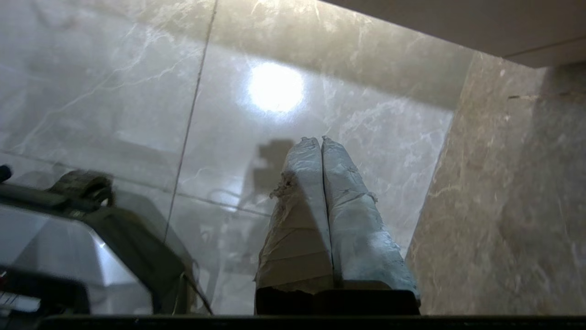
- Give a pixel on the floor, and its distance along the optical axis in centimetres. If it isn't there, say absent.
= (x=137, y=91), 61.6 cm
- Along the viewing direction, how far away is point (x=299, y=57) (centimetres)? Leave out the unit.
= 62.3
